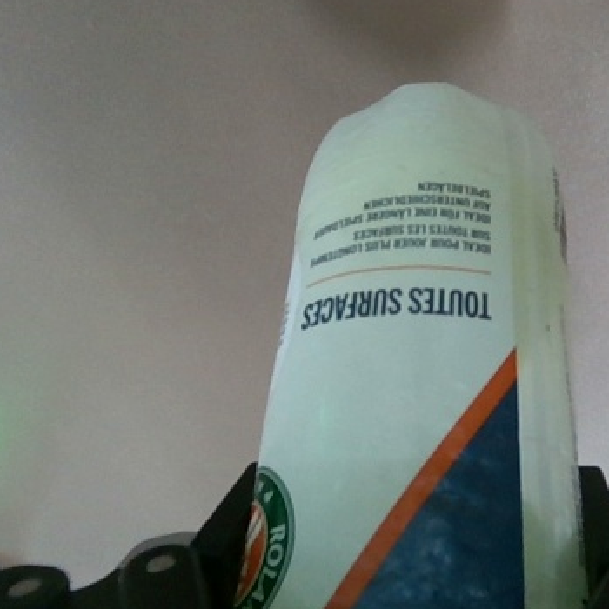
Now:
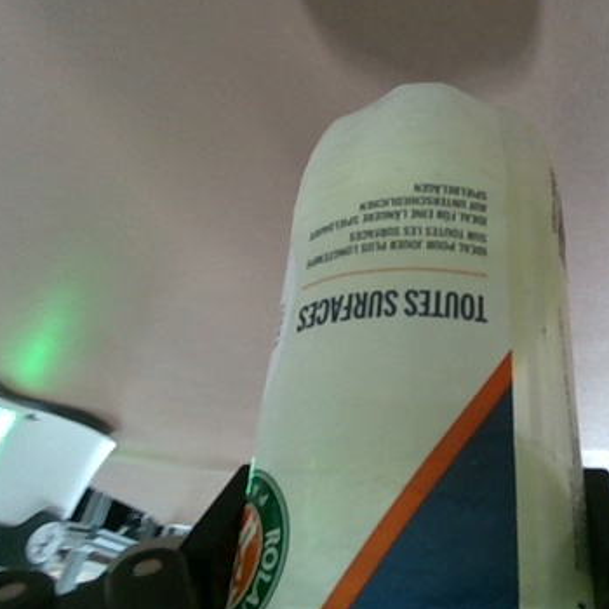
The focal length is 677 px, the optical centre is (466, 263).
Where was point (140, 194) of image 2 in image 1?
[75, 161]
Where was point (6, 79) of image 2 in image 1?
out of view
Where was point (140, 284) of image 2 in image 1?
[67, 313]
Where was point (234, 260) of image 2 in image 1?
[178, 256]
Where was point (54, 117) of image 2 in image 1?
out of view
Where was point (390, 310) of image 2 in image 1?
moved
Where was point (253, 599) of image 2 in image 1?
on the gripper
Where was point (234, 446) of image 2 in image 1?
hidden
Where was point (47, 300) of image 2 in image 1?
out of view
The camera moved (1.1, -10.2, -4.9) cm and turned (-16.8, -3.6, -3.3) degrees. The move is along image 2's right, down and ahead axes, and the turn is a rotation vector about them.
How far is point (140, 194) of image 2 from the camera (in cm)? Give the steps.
Match in image 1: (75, 161)
Lens distortion: small
With the camera's turn undone = (75, 161) rotated by (16.8, 3.6, 3.3) degrees = (108, -74)
Disparity in y = -74 - 194 = -268 px
Pixels from centre = -74 - 263 = -337 px
Depth = (focal length × move down - pixels from centre × move ahead) / disparity = (677 × (-10.2) - (-337) × (-4.9)) / (-268) = (-6905.4 - 1651.3) / (-268) = -8556.7 / (-268) = 31.9 cm
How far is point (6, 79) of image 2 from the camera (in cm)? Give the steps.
Match in image 1: out of view, so can't triangulate
Estimated depth ≈ 26.4 cm
